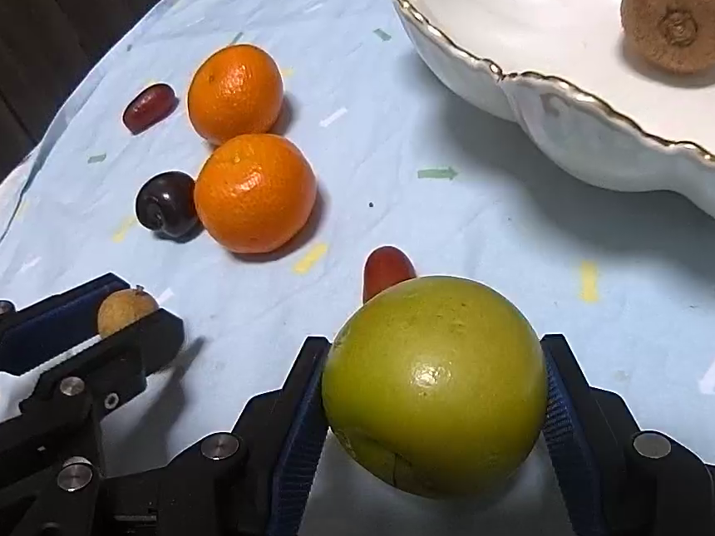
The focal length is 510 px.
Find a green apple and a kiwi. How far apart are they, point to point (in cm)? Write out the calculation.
Green apple: pixel (432, 389), depth ≈ 8.6 cm
Kiwi: pixel (682, 10), depth ≈ 17.2 cm
Difference in the image plane ≈ 14.7 cm
Depth difference = 17.2 - 8.6 = 8.6 cm
Total distance = sqrt(difference in the image plane^2 + depth difference^2) = sqrt(14.7^2 + 8.6^2) = 17.0 cm
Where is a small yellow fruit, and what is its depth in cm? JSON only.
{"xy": [123, 307], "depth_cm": 13.9}
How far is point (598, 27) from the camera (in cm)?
23.7
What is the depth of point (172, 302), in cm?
17.4
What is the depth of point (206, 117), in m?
0.206
